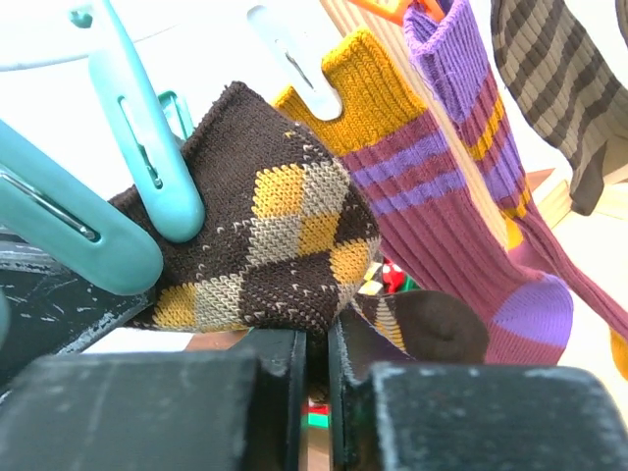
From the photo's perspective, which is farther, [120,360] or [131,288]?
[131,288]

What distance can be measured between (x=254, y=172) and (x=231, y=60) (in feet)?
2.053

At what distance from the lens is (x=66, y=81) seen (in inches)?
27.17

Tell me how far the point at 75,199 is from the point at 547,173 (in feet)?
1.767

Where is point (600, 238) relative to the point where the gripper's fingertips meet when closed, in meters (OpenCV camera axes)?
(0.285, -0.021, 0.239)

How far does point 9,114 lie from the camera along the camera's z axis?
63.0 centimetres

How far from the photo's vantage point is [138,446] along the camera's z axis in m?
0.029

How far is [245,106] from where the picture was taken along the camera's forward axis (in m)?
0.111

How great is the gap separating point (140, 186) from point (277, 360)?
0.064 metres

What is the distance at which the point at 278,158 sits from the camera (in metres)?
0.106

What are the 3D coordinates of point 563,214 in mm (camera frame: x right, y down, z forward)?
(273, -31, 432)

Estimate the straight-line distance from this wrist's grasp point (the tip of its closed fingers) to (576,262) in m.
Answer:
0.351

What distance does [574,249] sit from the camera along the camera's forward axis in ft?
1.304

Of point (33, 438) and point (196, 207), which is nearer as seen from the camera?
point (33, 438)

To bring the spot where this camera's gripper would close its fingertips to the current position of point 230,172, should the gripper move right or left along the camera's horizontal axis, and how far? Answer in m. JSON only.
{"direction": "left", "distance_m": 0.025}

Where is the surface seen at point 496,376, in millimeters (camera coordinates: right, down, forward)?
(15, 12, 33)

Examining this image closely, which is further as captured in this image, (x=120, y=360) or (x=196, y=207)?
(x=196, y=207)

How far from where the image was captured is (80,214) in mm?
95

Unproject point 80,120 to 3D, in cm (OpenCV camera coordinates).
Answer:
(-44.3, -22.3, 70.1)

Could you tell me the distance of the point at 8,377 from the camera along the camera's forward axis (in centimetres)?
9.8

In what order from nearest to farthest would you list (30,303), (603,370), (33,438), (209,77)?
(33,438) < (30,303) < (603,370) < (209,77)

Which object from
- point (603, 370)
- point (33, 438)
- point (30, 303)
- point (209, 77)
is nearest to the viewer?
point (33, 438)

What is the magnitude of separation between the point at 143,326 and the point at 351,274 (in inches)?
2.45

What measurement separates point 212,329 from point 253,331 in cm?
2.2

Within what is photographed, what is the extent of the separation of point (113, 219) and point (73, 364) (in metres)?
0.073

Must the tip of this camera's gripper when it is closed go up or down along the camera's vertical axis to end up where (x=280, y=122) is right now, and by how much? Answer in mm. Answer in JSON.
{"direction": "up", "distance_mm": 51}

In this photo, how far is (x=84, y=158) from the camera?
700mm
